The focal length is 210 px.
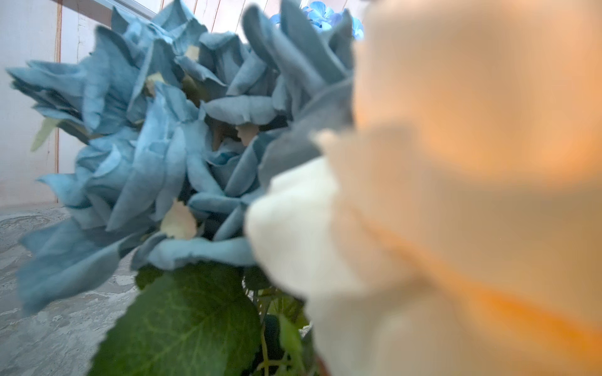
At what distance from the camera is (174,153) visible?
7.9 centimetres

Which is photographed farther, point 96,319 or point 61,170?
point 61,170

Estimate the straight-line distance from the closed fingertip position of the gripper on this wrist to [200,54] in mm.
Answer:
117

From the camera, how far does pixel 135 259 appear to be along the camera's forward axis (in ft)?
0.245

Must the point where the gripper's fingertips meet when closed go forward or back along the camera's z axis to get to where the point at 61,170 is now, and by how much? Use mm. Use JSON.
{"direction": "forward", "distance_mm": 338}

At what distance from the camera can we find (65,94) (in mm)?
82

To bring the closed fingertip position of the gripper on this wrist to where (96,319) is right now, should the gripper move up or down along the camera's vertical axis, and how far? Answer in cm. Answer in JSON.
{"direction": "down", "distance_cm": 12.1}

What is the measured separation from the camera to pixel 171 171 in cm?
7.8

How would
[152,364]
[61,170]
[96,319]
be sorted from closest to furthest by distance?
[152,364] → [96,319] → [61,170]

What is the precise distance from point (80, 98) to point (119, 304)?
0.379 m

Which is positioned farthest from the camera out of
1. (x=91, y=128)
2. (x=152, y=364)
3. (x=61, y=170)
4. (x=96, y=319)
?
(x=61, y=170)

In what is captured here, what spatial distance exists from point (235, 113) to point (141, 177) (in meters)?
0.039

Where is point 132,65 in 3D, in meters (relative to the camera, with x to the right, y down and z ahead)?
(-0.069, -0.051, 0.089)

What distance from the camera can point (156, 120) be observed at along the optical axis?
0.267 ft

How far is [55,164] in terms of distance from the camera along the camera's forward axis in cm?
42.1

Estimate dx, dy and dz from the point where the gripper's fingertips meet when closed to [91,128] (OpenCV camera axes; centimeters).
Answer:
(-7.8, -7.5, -1.3)

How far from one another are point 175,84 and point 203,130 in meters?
0.026

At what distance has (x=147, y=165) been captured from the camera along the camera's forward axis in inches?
2.89

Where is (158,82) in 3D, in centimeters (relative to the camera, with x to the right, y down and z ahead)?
(-5.5, -4.2, 8.5)

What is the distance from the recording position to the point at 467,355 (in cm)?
4.4

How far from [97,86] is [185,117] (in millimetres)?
34

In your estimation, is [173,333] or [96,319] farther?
[96,319]

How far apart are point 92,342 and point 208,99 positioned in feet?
1.256

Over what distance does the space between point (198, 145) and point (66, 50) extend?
49.9 centimetres

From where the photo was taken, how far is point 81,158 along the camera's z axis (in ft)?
0.254

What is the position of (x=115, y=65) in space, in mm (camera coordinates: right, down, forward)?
(-73, -49, 86)
